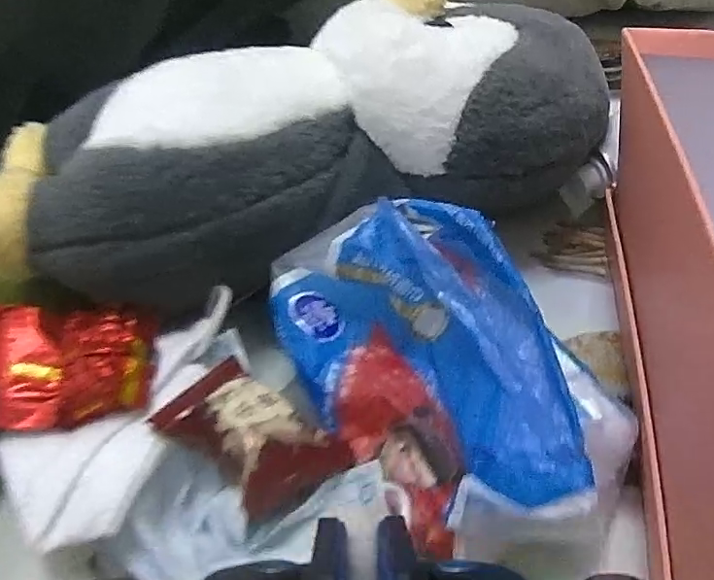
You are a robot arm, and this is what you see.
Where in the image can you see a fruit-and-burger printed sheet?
I'd need a view that shows the fruit-and-burger printed sheet, and this one doesn't.
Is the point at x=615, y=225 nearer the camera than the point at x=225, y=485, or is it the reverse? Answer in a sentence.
Pretty sure it's the point at x=225, y=485.
